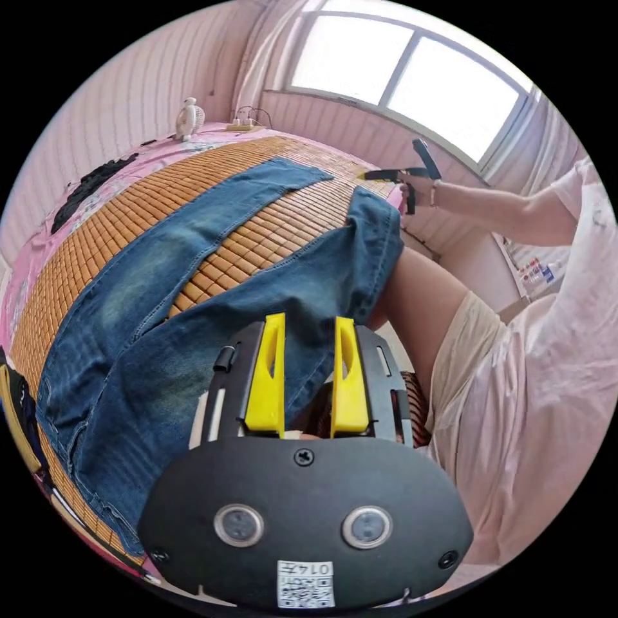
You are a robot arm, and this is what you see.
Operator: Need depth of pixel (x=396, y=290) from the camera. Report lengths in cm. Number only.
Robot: 35.5
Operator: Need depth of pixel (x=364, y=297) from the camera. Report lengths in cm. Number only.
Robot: 29.4
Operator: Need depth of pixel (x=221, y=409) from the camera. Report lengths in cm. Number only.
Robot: 6.2
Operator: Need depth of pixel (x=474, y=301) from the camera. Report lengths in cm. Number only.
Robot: 25.6
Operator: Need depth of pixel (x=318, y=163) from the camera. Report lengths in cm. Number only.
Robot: 63.4
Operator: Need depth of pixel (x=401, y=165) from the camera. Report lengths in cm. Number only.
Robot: 102.7
